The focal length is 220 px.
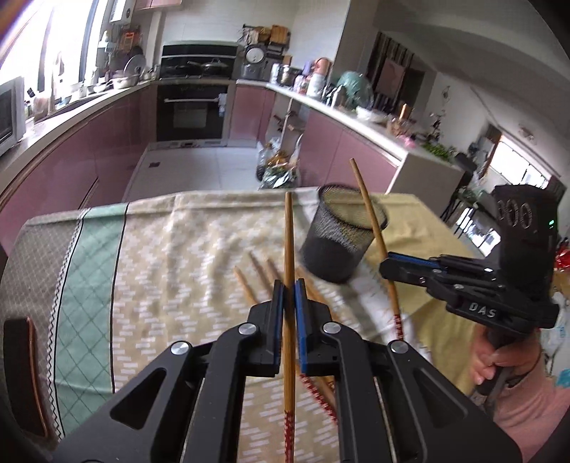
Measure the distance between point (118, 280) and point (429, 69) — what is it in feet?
17.42

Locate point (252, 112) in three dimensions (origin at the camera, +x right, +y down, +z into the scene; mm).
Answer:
(-386, -1304, 2162)

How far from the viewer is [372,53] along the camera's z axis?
243.6 centimetres

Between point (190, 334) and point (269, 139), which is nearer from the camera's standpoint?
point (190, 334)

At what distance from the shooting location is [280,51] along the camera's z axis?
2104 mm

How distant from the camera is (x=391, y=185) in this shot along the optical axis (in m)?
0.78

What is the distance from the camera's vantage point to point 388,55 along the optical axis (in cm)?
246.7

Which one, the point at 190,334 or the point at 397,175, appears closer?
the point at 190,334

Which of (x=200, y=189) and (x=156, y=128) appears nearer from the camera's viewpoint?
(x=200, y=189)

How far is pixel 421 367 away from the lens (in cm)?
5.4

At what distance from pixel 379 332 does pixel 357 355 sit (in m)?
0.20

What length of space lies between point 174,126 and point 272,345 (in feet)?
8.21

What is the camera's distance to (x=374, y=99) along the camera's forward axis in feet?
9.97

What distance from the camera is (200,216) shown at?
307 mm

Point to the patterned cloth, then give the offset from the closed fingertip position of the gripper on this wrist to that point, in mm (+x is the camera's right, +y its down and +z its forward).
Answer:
[150,256], offset (-172, -1, 104)

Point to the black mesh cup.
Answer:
[338,242]

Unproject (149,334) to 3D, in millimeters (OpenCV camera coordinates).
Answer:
(-137, 103, 167)

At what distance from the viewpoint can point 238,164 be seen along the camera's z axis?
6.813 feet

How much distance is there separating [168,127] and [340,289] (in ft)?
7.96
